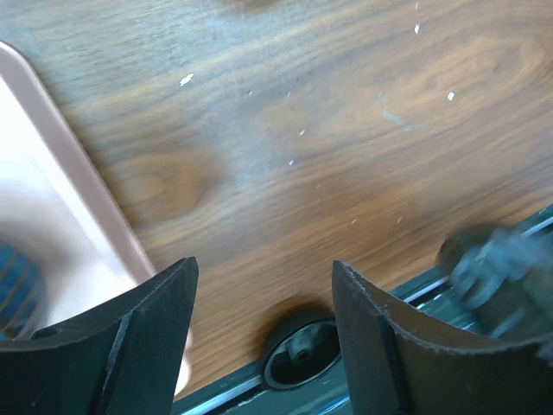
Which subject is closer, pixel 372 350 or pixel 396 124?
pixel 372 350

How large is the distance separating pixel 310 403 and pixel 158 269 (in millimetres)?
213

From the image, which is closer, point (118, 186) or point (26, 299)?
point (26, 299)

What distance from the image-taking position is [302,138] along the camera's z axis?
242mm

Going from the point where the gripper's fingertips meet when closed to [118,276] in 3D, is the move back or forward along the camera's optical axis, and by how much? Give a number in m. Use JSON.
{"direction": "forward", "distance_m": 0.036}

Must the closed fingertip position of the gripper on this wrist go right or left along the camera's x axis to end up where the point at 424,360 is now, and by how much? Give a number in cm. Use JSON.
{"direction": "right", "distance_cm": 3.2}

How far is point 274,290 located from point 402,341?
0.213 meters

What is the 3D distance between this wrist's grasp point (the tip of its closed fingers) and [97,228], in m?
0.092

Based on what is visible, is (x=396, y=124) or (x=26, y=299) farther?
(x=396, y=124)

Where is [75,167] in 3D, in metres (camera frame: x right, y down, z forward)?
(-0.109, -0.023, 0.176)

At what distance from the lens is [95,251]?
19.6 centimetres

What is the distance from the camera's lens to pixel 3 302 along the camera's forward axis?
5.79 inches

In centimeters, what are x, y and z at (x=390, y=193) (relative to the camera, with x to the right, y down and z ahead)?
(9.3, -1.5, 28.8)

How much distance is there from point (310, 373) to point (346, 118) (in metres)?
0.226

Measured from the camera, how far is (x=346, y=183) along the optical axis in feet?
0.879

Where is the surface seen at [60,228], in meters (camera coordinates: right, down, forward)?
(-0.124, 0.010, 0.186)

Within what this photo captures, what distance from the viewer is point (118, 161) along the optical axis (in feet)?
0.661

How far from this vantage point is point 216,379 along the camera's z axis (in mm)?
281

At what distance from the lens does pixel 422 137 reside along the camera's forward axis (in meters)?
0.282

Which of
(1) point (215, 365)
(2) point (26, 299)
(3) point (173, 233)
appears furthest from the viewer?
(1) point (215, 365)

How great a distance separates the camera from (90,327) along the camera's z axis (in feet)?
0.249

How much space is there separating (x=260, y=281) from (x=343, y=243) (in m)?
0.077

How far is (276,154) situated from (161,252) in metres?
0.105

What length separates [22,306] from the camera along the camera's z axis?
0.159 m

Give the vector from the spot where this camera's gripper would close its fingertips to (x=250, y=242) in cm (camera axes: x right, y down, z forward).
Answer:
(-1.6, 0.0, 10.4)

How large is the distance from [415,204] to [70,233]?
267 mm

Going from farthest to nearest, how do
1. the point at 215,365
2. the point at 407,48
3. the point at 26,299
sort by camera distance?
1. the point at 215,365
2. the point at 407,48
3. the point at 26,299
